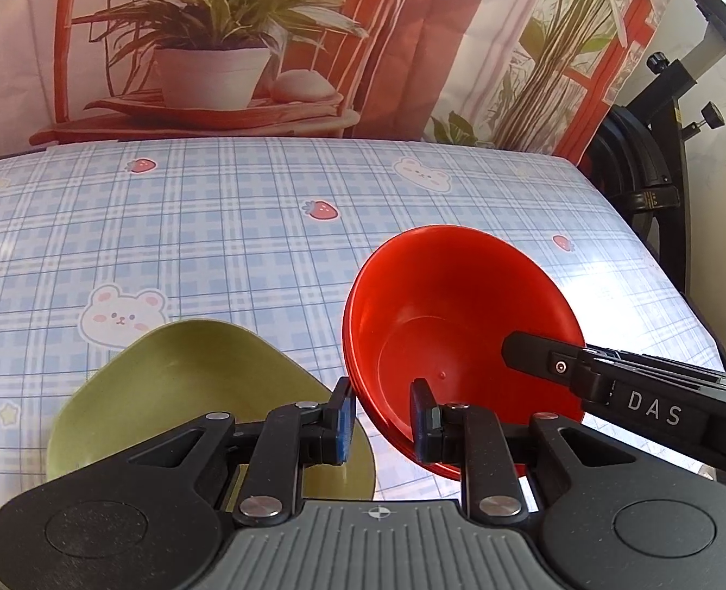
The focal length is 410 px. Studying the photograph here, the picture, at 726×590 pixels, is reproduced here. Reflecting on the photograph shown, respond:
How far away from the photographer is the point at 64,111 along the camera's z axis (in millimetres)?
373

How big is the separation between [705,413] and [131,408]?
0.838ft

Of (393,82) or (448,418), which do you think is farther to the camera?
(393,82)

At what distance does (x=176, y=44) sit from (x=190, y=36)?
0.020m

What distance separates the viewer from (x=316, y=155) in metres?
0.412

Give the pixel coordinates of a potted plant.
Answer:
(214, 70)

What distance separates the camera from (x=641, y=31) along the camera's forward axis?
1.609 feet

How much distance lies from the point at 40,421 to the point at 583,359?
299mm

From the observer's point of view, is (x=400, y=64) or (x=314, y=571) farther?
(x=400, y=64)

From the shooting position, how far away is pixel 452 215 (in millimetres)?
399

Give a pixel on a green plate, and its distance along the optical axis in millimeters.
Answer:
(182, 390), 216 millimeters

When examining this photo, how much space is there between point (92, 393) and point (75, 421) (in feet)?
0.059

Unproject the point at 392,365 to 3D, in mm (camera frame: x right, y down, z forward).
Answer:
(14, 32, 184)

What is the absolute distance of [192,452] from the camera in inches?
2.97

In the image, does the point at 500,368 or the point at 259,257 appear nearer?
the point at 500,368

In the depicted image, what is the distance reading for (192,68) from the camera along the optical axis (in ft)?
1.317

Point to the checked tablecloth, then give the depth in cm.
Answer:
(225, 227), 31.8 cm

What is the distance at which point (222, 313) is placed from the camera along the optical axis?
27.1 cm

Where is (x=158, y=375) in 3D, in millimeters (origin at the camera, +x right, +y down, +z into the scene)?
(-116, 46, 207)

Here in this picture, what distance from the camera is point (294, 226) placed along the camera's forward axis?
338mm

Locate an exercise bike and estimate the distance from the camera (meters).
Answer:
[660,162], 0.653 meters
